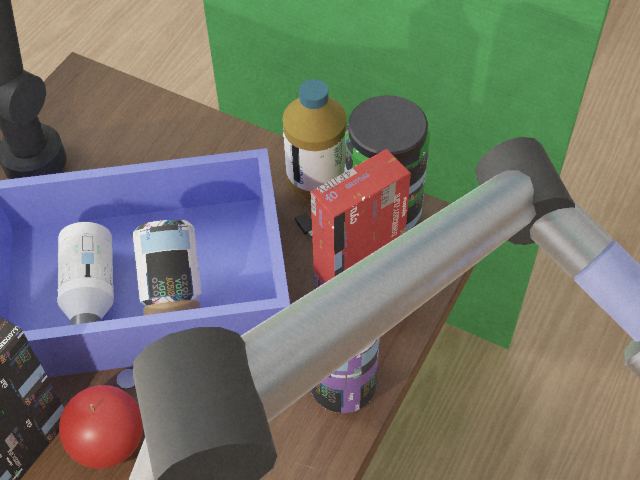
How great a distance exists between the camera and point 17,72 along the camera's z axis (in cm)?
100.9

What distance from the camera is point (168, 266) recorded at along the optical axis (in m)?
0.950

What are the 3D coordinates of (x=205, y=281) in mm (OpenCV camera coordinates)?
(-122, 44, 1037)

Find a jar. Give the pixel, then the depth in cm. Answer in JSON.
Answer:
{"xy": [167, 266], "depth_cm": 95.0}

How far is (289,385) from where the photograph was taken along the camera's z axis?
470mm

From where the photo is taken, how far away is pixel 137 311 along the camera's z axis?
1017mm

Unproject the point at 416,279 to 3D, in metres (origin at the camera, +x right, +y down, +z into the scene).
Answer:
(0.056, 0.023, 0.567)

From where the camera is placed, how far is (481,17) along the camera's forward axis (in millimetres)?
1270

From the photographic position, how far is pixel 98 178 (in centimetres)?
103.1

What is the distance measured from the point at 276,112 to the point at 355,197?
2.583 feet

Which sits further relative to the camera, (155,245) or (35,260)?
(35,260)

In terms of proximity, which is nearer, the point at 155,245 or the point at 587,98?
the point at 155,245

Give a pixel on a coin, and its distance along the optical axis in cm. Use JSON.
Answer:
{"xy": [126, 379], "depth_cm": 97.3}

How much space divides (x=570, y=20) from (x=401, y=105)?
0.343 meters

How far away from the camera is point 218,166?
1043mm

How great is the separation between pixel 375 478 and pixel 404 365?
2.592 feet

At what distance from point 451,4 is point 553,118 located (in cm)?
21.5

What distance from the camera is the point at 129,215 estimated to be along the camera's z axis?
1.089m

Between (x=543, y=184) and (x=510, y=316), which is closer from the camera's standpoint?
(x=543, y=184)
